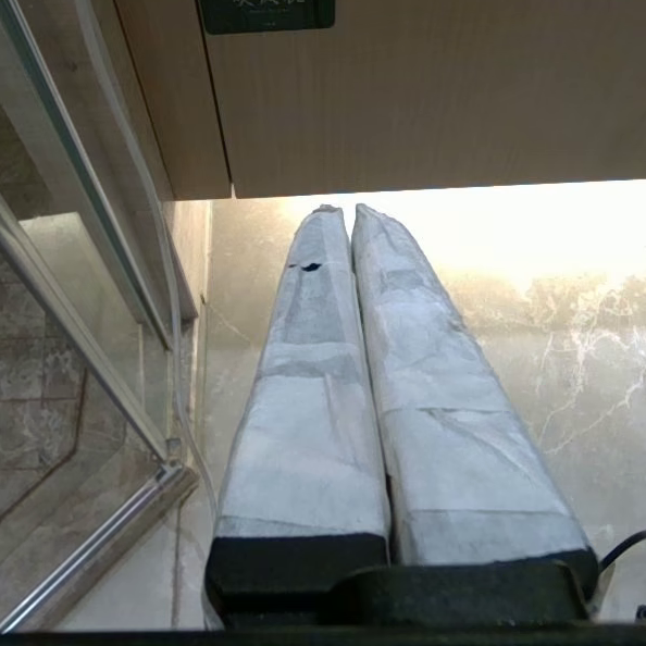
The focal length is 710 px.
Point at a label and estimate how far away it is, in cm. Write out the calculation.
Pixel: (264, 1)
Opposite edges: (198, 5), (335, 0)
Apparent size = √((335 - 198)² + (5 - 0)²) = 137 px
Physical size ≈ 9.0 cm
Depth = focal length × physical size / apparent size = 710 × 9.0 / 137 = 46.6 cm
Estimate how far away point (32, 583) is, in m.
0.586
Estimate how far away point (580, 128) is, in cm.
58.9
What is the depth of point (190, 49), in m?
0.492
